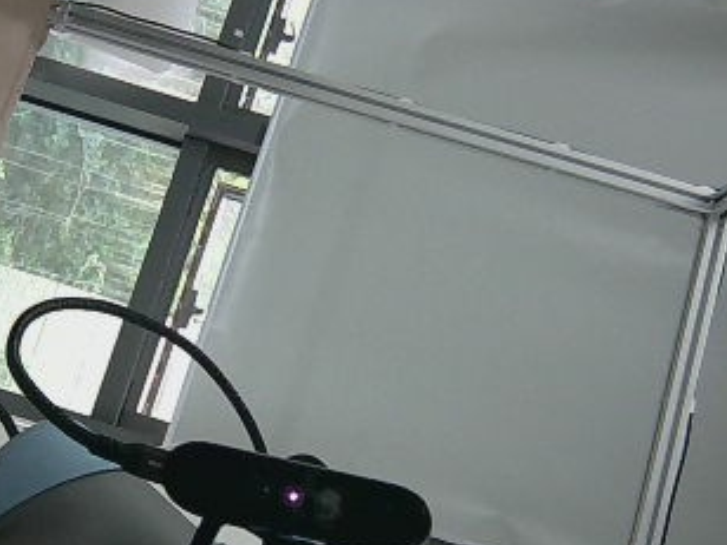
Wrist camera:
camera depth of the spot at pixel (329, 350):
2.67 meters
front-most of the spot at pixel (178, 515), the spot at pixel (407, 385):
the spot at pixel (178, 515)
the spot at pixel (511, 435) distance from lens:
2.67 meters
estimated depth of the spot at pixel (305, 343):
2.67 meters
the spot at pixel (676, 376) distance from lens:
1.38 meters
